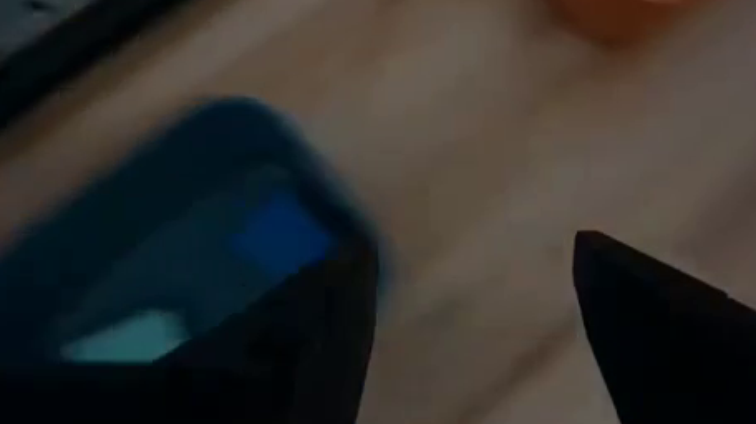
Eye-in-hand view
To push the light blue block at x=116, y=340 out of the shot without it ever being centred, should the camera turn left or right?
right
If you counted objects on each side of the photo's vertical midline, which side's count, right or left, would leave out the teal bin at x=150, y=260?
right
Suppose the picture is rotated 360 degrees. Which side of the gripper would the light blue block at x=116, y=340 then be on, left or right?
left
